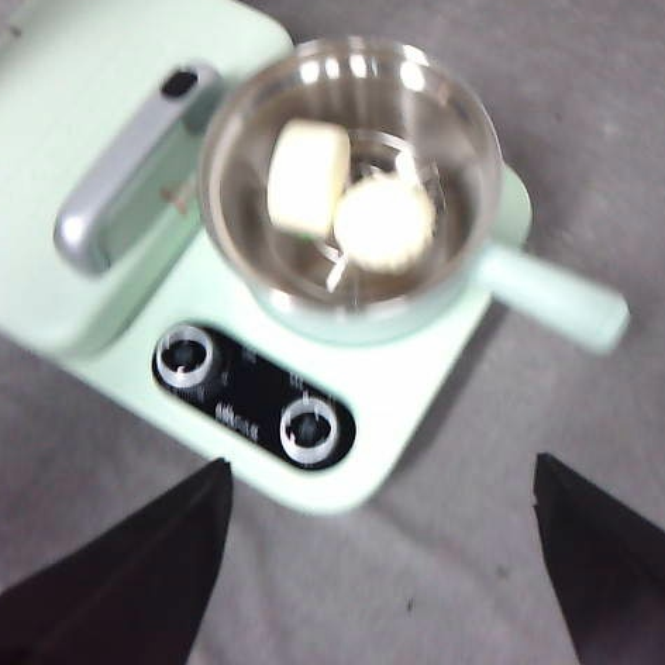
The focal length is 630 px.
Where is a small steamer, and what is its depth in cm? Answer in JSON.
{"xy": [462, 123], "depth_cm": 31.4}
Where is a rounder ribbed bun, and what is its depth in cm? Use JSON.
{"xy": [385, 221], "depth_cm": 33.2}
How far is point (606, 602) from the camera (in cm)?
9.2
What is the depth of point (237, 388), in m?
0.380
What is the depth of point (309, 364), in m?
0.385
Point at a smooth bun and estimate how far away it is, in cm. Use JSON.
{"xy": [306, 175], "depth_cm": 33.7}
